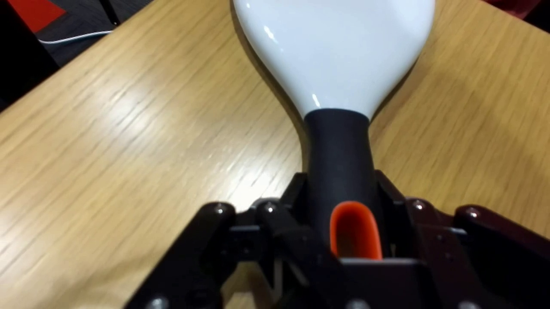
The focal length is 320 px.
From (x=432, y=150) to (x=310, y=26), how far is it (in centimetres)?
10.6

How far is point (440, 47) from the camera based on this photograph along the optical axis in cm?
22.9

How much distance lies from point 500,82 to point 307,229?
0.205 m

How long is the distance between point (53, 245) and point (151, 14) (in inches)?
5.97

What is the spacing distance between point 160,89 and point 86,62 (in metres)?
0.048

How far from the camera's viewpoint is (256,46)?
0.634ft

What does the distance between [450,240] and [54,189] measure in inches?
6.79

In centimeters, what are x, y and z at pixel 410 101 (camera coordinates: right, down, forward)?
(8.6, -3.5, 20.5)

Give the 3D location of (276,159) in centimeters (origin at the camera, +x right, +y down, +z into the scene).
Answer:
(-0.1, 0.2, 17.6)

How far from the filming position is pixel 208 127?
0.179 m

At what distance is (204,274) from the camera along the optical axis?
8.8 cm

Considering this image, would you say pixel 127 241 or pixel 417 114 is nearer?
pixel 127 241

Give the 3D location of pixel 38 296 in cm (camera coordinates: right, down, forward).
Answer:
(-10.3, 6.1, 13.6)

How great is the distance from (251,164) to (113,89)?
0.301ft

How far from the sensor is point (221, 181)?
6.56 inches

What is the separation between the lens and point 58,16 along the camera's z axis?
3.716ft

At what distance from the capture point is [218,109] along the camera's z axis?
0.607ft

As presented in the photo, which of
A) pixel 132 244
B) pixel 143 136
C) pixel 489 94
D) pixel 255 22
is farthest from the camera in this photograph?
pixel 489 94

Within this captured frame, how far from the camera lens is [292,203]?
126mm

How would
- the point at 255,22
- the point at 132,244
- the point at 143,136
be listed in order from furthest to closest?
the point at 255,22 → the point at 143,136 → the point at 132,244

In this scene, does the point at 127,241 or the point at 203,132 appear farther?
the point at 203,132

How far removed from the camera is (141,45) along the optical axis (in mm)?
198

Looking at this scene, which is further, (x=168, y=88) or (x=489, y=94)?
(x=489, y=94)
